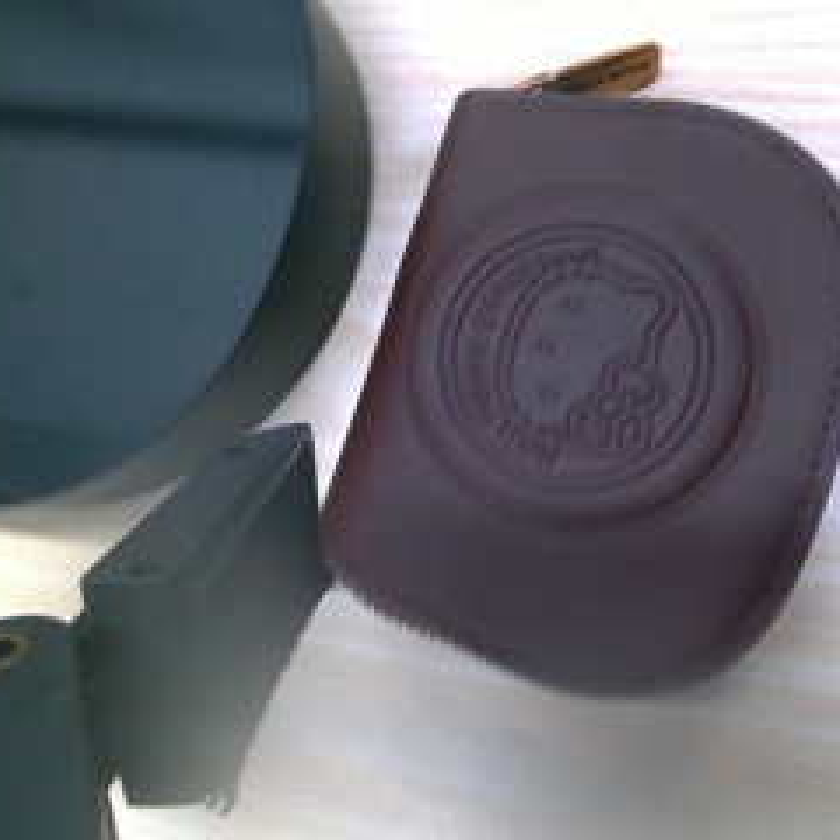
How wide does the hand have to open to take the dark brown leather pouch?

about 82mm

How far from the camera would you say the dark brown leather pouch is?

about 131mm

